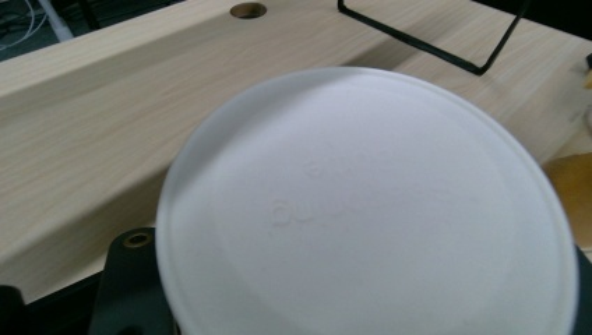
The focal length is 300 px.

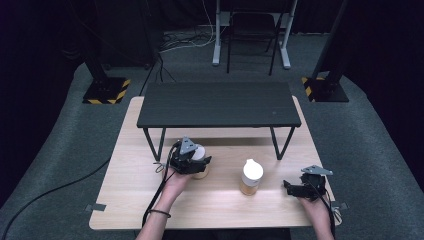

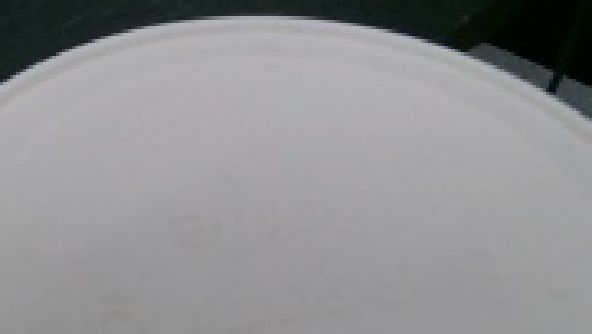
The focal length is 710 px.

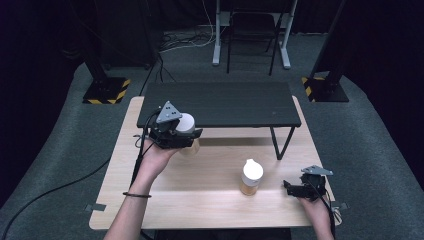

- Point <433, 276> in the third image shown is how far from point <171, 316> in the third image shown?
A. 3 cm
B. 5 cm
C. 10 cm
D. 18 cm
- A. 3 cm
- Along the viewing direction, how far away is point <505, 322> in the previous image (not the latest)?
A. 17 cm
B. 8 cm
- B. 8 cm
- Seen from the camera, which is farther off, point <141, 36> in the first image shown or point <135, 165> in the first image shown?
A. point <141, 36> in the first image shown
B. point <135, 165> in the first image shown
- A. point <141, 36> in the first image shown
